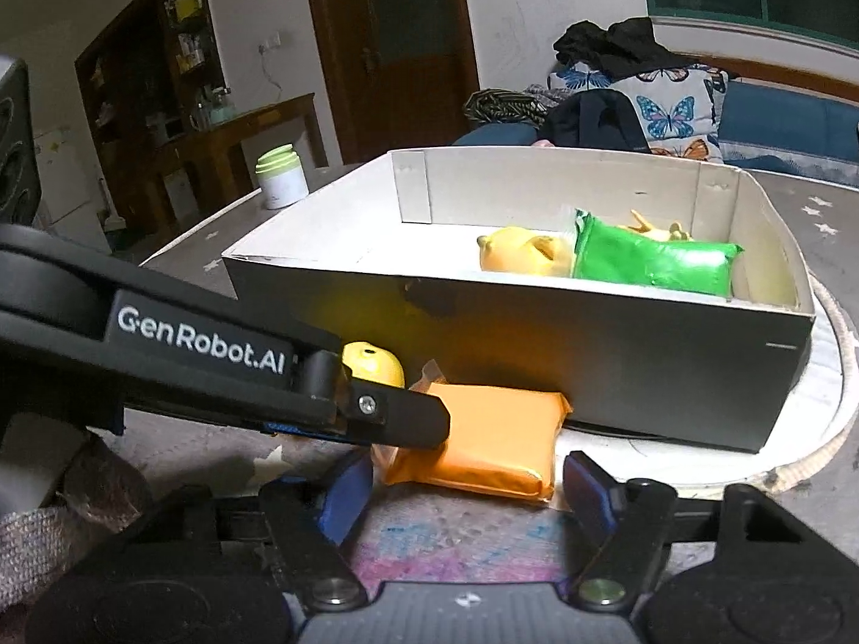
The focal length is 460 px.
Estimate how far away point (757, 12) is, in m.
1.555
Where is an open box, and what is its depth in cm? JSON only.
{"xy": [590, 354], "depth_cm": 16.7}
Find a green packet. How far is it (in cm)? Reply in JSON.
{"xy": [651, 262], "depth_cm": 16.5}
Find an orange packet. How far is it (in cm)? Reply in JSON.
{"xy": [486, 439], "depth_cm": 16.2}
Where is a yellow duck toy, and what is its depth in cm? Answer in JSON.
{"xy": [523, 253], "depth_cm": 21.8}
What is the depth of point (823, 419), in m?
0.168
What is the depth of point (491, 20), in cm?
164.3
